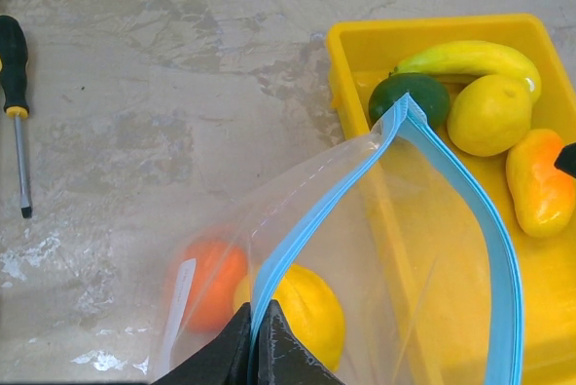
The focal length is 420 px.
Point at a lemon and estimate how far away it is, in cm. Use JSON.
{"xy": [490, 112], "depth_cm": 39.8}
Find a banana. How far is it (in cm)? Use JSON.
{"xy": [458, 57], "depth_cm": 41.5}
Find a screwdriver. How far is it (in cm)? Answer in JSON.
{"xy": [9, 48], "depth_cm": 38.3}
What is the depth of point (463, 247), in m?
0.420
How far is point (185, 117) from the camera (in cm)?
41.9
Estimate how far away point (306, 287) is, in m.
0.277
